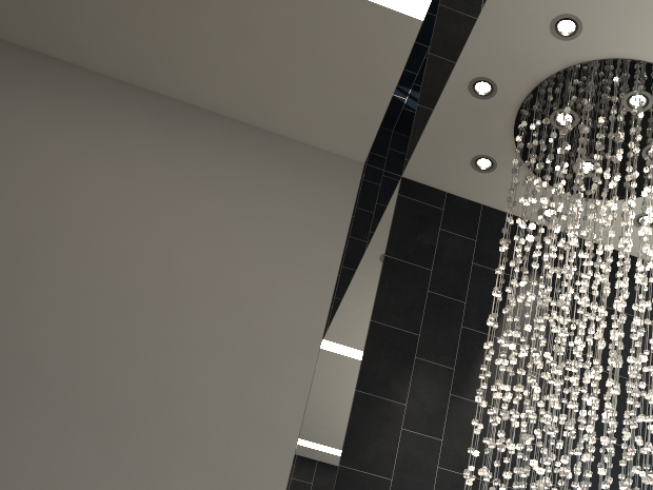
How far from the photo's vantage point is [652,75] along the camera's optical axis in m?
5.84

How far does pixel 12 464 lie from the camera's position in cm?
533

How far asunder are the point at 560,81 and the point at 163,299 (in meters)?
2.92

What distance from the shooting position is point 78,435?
5510mm

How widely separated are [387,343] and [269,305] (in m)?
0.85

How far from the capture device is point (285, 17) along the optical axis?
617 cm

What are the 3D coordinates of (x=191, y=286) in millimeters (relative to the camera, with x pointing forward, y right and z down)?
(6225, -904, 284)

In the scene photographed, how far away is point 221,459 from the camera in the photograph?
18.4 ft

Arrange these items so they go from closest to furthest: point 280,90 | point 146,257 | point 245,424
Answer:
point 245,424 < point 146,257 < point 280,90

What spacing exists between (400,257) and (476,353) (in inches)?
35.4

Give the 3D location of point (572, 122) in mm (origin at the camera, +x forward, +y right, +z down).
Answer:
(6289, 1650, -802)

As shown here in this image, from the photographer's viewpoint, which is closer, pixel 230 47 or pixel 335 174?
pixel 230 47

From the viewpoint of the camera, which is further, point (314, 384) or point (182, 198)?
point (182, 198)

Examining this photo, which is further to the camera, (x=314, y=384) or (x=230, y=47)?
(x=230, y=47)

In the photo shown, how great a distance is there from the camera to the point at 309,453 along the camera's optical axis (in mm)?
5765

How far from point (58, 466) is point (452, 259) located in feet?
10.4

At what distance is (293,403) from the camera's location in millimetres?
5930

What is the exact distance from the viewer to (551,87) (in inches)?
240

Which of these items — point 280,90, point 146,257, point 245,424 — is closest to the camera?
point 245,424

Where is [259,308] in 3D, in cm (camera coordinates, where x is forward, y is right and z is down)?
(625, -45, 43)

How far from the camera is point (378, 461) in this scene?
5840 mm

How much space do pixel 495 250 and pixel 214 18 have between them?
2.54 meters

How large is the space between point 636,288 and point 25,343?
3.83 m
